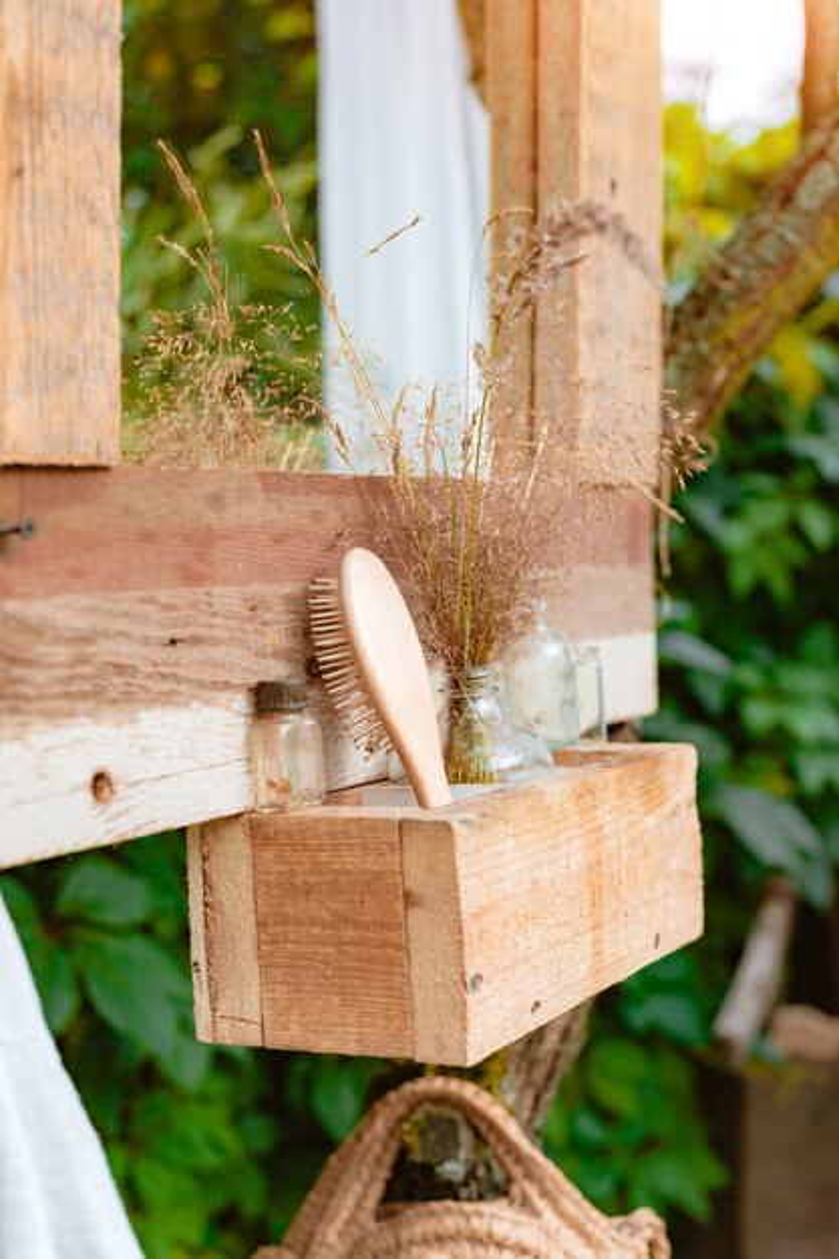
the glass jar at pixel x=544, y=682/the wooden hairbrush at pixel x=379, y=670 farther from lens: glass jar
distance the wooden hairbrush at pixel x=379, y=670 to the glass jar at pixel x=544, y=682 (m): 0.34
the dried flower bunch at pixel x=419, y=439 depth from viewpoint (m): 1.96
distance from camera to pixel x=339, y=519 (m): 1.93
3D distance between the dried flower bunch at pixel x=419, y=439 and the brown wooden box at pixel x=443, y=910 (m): 0.39
